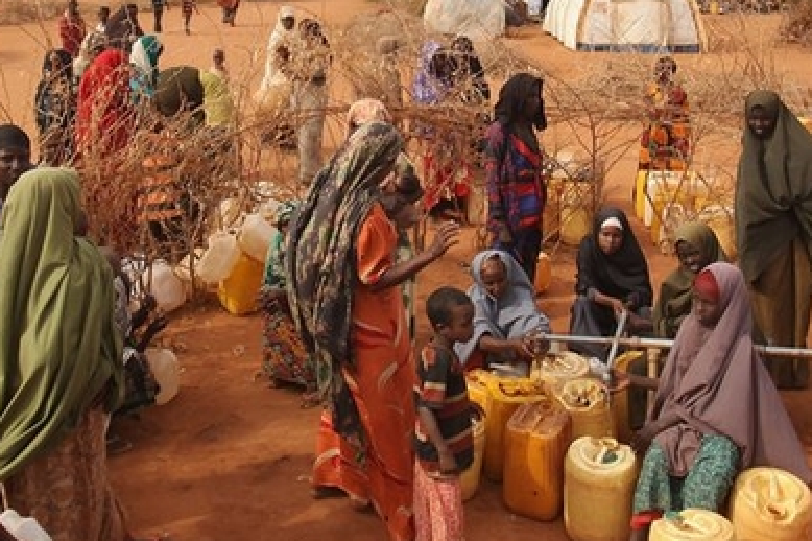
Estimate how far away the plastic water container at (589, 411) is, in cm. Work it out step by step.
Edges: (585, 376), (585, 436)
Real span ≈ 27.2 cm
Span in pixels = 436 − 376 = 60 px
Focal length ≈ 1000 px
Distance = focal length × real span / span in pixels = 1000 × 27.2 / 60 = 453.3 cm
